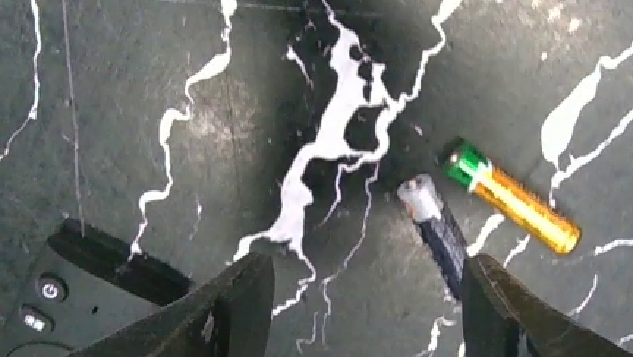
Q: How far off is point <560, 290> from whoever took this picture? Tell me briefly.
A: 183 millimeters or so.
Q: what's the real distance point <563, 296> to point <271, 100>
Tell me briefly.
A: Approximately 103 millimeters.
Q: Range to point <271, 100>? Tell me briefly.
A: Close to 169 millimeters.
Q: Say whether point <563, 296> is located less than 91 millimeters from the camera that shot this.
A: No.
